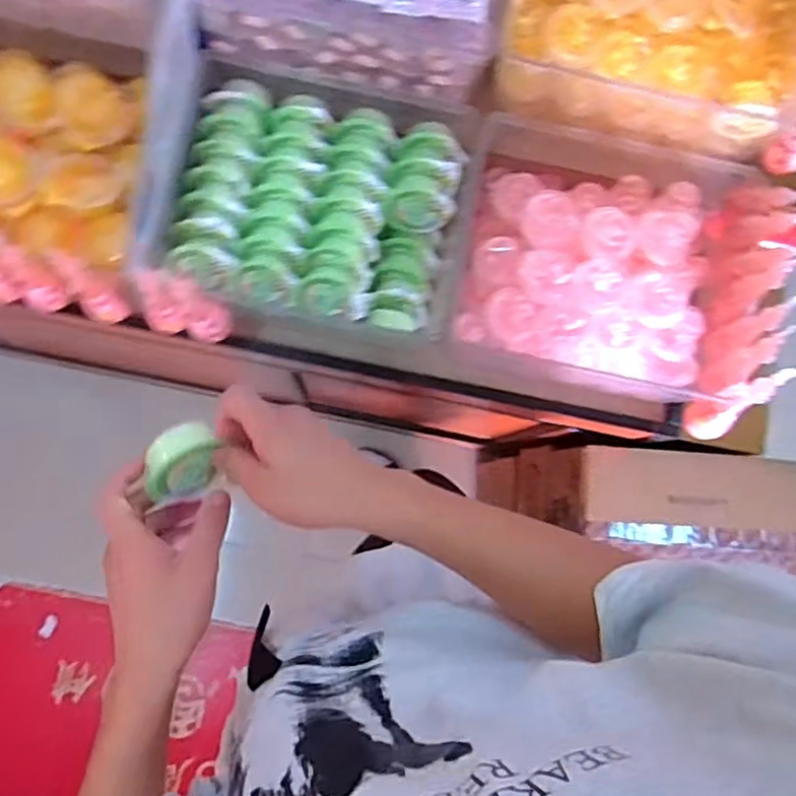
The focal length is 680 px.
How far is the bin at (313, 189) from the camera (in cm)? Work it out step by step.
Endpoints: (166, 166), (446, 233)
Physical span ~ 30.8 cm
Apparent span = sqrt((446 - 166)**2 + (233 - 166)**2) = 288 px
Distance from the camera = focal length * physical span / apparent span = 680 * 30.8 / 288 = 72.7 cm
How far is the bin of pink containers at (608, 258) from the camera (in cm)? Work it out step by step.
Endpoints: (462, 240), (763, 300)
Physical span ~ 33.4 cm
Apparent span = sqrt((763 - 462)**2 + (300 - 240)**2) = 307 px
Distance from the camera = focal length * physical span / apparent span = 680 * 33.4 / 307 = 74.0 cm
